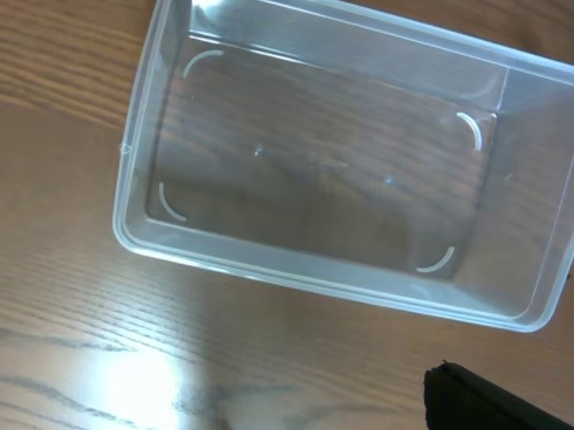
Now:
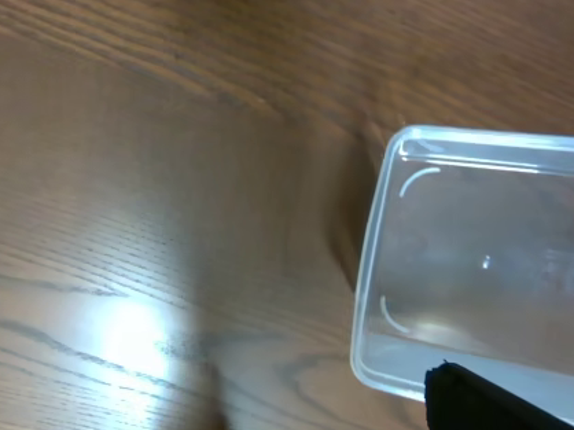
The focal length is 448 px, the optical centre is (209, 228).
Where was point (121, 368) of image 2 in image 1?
[132, 424]
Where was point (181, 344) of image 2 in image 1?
[191, 398]
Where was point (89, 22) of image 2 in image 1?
[100, 93]
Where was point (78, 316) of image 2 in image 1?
[89, 372]
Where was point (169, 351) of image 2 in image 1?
[179, 405]
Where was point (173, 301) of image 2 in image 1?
[183, 355]
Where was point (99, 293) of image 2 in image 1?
[110, 348]
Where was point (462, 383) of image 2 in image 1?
on the gripper
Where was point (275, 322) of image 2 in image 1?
[283, 374]
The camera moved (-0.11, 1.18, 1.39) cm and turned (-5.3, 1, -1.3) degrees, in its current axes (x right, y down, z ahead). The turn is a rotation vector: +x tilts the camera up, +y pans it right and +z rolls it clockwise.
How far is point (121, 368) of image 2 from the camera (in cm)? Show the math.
Same point in image 1: (132, 424)
Lens distortion: small
With the camera's turn undone = (132, 424) rotated by (5.3, -1, 1.3) degrees = (123, 375)
Shift in y = 375 − 368 = 7 px, too small to triangulate
Depth by eye ≈ 40.5 cm
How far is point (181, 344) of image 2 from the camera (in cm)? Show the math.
Same point in image 1: (191, 398)
Lens distortion: small
With the camera's turn undone = (191, 398) rotated by (5.3, -1, 1.3) degrees = (181, 352)
Shift in y = 352 − 344 = 8 px, too small to triangulate
Depth by eye ≈ 40.6 cm
